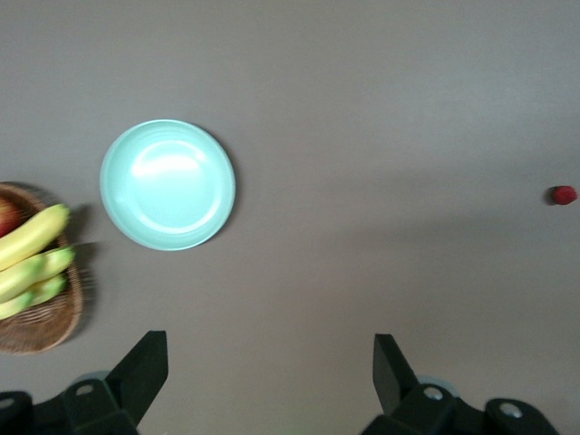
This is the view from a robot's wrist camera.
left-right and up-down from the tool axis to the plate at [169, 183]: left by 7.2 inches; up by 3.4 inches
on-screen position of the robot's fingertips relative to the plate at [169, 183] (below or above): below
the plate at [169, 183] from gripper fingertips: 17.4 inches
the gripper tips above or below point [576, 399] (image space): above
